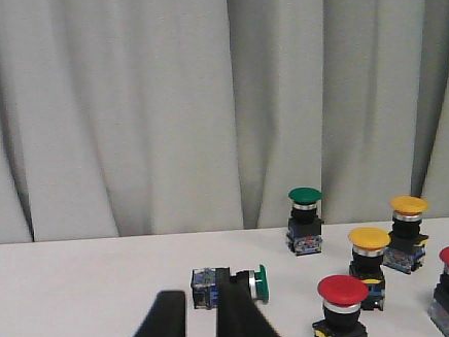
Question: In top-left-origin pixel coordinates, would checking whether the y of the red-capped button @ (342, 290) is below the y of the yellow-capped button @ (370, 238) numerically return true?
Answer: no

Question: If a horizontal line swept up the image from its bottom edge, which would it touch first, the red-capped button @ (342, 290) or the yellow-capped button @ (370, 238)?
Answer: the red-capped button

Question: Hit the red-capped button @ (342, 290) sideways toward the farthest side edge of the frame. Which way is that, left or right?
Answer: left

